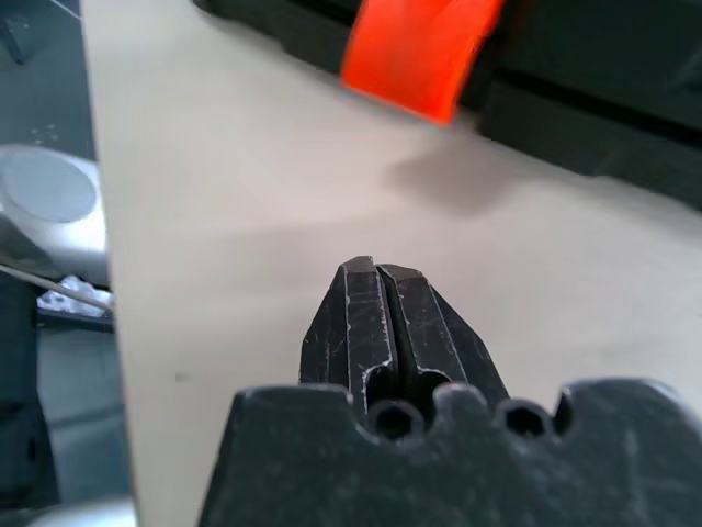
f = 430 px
Between the surface at 415,365 and the surface at 567,355, the one that lies farther from the camera is the surface at 567,355.
As for the surface at 133,439 and the surface at 532,135, the farther away is the surface at 532,135.
The segment joining the surface at 415,365 and the surface at 133,439 has a length of 80 mm.
The 3D distance between the surface at 643,79 and the surface at 603,155 comes to 25 mm.
